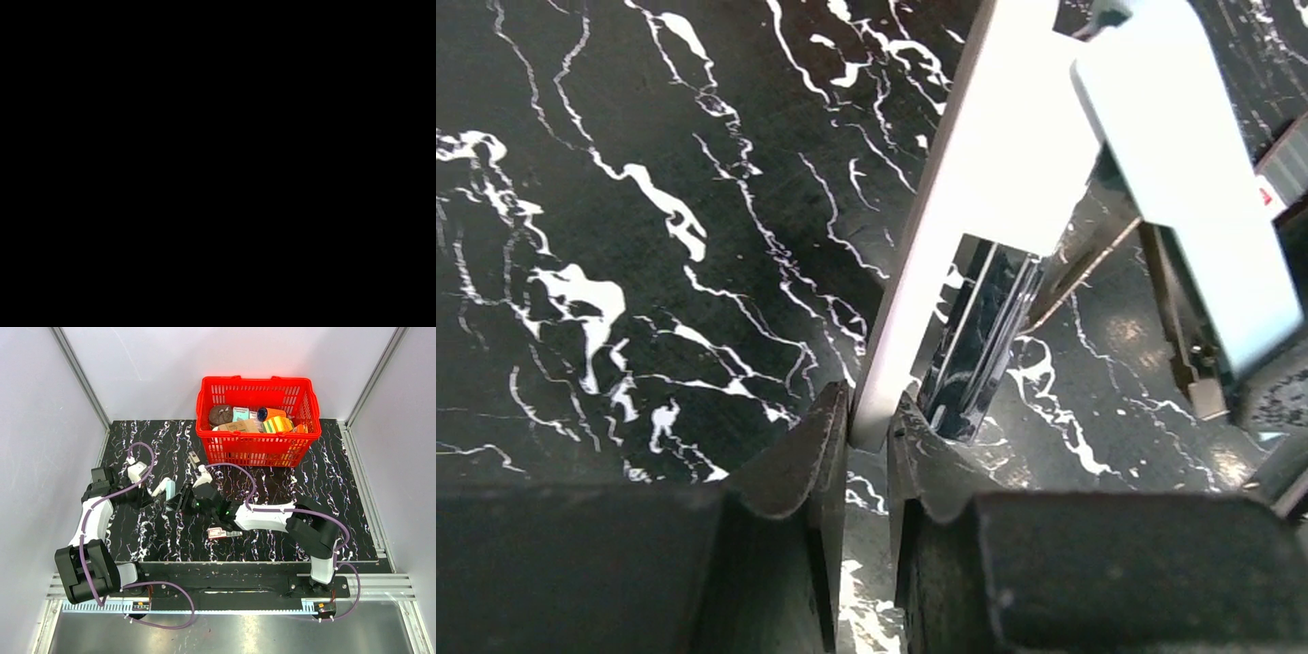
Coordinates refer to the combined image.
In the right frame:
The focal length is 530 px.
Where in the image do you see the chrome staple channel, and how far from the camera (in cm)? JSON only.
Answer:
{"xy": [982, 342], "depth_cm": 11.8}

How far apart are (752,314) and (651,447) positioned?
74 millimetres

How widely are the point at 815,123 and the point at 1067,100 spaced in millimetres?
187

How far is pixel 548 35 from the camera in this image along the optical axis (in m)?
0.232

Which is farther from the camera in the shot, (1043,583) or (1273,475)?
(1273,475)

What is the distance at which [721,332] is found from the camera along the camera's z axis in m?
0.242

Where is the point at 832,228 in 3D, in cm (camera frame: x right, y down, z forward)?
(-2.0, -4.9, 25.5)

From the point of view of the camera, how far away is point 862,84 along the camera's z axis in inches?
10.27

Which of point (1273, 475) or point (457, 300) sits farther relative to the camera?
point (1273, 475)

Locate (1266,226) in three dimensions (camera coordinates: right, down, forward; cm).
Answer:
(7.4, -2.0, 9.9)

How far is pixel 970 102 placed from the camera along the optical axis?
90mm

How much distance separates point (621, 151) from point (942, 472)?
0.723 ft

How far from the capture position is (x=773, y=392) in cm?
24.6

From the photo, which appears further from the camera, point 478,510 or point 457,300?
point 457,300

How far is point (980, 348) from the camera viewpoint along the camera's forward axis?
0.388ft

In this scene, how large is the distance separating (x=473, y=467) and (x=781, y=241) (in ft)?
0.529

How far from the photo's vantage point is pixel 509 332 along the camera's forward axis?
0.736ft

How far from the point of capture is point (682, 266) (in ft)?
0.788
